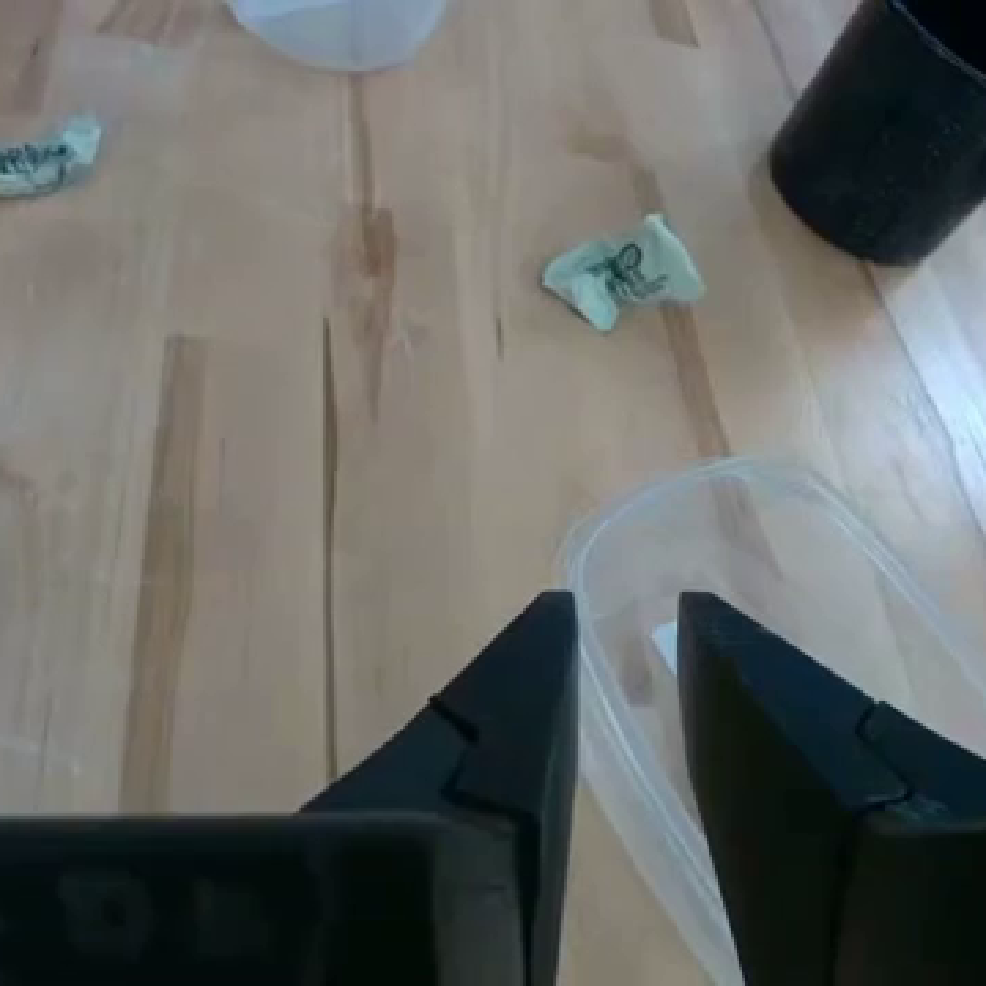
Left/right offset of the black cup located at (946, 83) with respect to the end effector?
12.5 cm right

What's the along-axis gap between the gripper tips and the black cup located at (946, 83)?
approx. 24.9 cm

In the end effector frame, what up/down move lines me up with the black cup located at (946, 83)?
8.0 cm up

